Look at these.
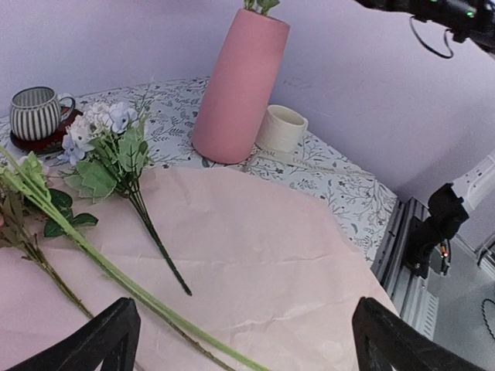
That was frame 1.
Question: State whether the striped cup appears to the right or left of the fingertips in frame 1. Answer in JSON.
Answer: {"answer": "left"}

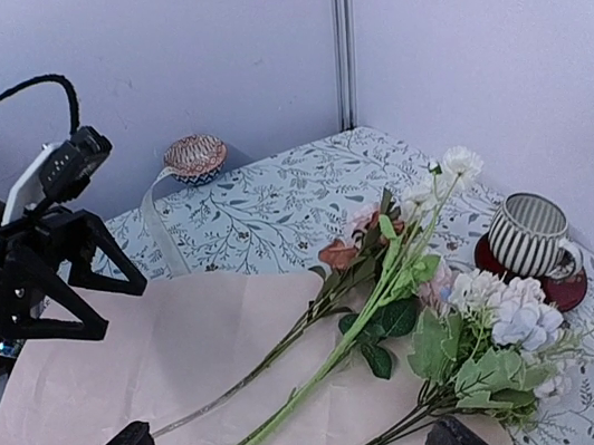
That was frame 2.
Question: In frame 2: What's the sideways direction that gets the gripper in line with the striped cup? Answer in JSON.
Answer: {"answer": "right"}

